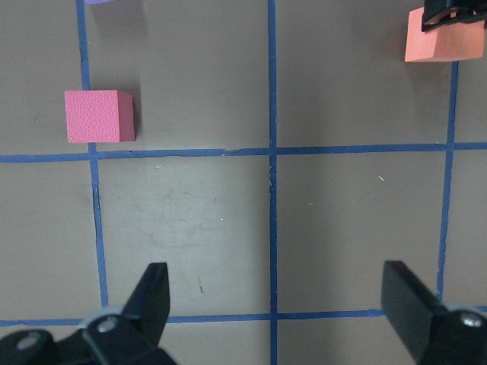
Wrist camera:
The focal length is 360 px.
[request] Would the pinkish-red block @ [99, 114] make it through a 6 cm-wide passage?
a: Yes
b: No
[reply] b
[request] how far between the pinkish-red block @ [99, 114] and the orange block @ [455, 42]
a: 13 cm
b: 19 cm
c: 28 cm
d: 41 cm
[reply] d
[request] Tell me the distance from the viewpoint to the pinkish-red block @ [99, 114].
a: 24 cm
b: 122 cm
c: 41 cm
d: 71 cm
[reply] c
